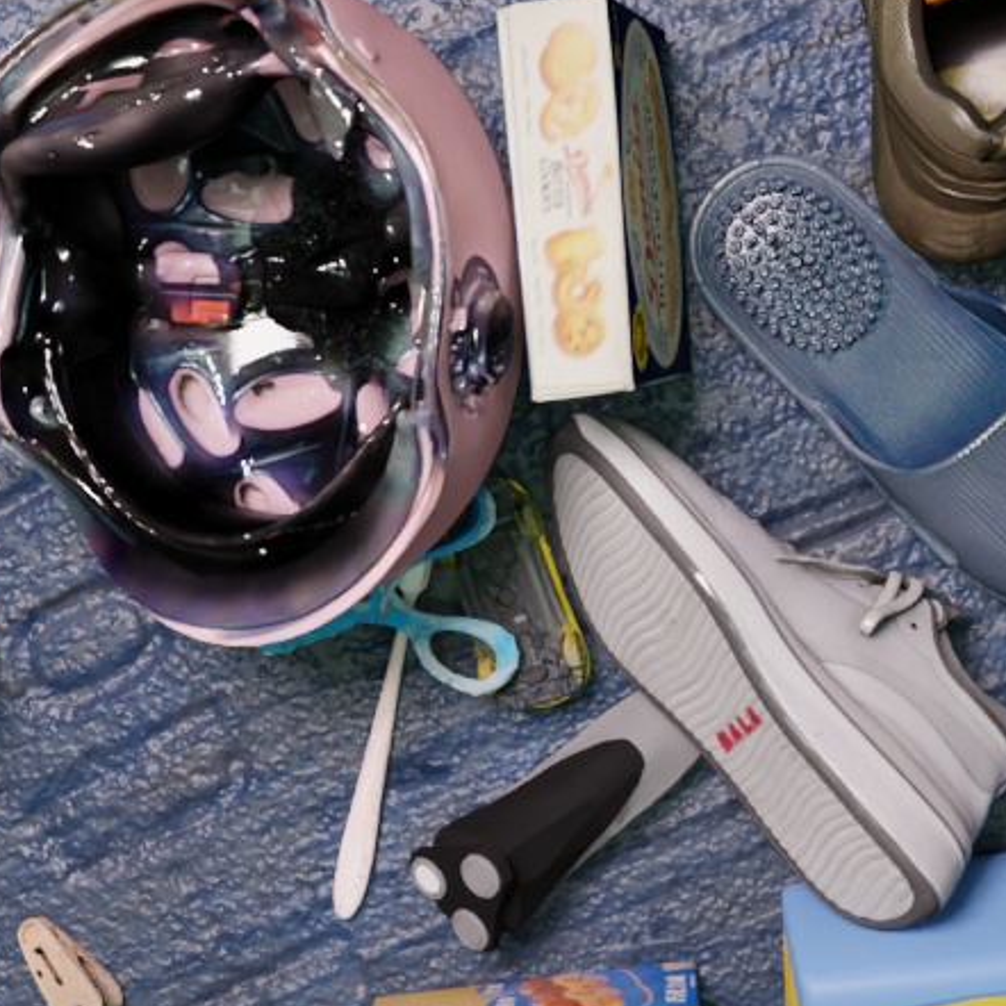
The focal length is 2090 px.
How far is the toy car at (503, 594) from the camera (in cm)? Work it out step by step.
Opposite edges: (489, 479), (570, 702)
Real size across the line of sight ~ 10.5 cm
Size in pixels = sqrt((570 - 489)**2 + (702 - 479)**2) = 237 px
Distance = focal length * real size / size in pixels = 2090 * 10.5 / 237 = 92.6 cm
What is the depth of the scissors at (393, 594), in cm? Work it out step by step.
Opposite edges: (270, 653), (490, 492)
Real size across the line of sight ~ 12.0 cm
Size in pixels = sqrt((490 - 270)**2 + (653 - 492)**2) = 273 px
Distance = focal length * real size / size in pixels = 2090 * 12.0 / 273 = 91.9 cm
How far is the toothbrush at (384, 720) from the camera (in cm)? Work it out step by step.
Opposite edges: (414, 566), (343, 921)
Real size across the line of sight ~ 16.5 cm
Size in pixels = sqrt((414 - 343)**2 + (921 - 566)**2) = 362 px
Distance = focal length * real size / size in pixels = 2090 * 16.5 / 362 = 95.3 cm
